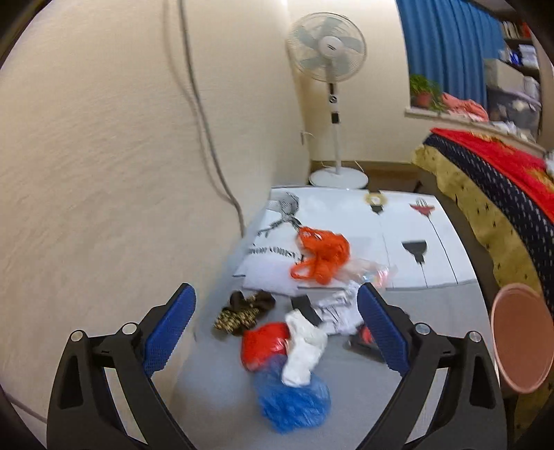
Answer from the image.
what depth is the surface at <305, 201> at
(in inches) 21.8 inches.
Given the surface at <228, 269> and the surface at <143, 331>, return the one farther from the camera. The surface at <228, 269>.
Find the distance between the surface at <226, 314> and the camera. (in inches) 11.1 inches.
